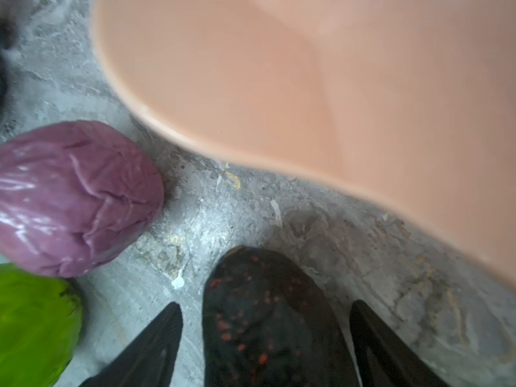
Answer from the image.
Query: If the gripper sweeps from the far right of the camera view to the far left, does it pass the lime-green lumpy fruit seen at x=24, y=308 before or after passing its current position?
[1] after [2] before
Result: 1
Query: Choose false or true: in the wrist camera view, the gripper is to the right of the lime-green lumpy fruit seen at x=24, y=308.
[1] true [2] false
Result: 1
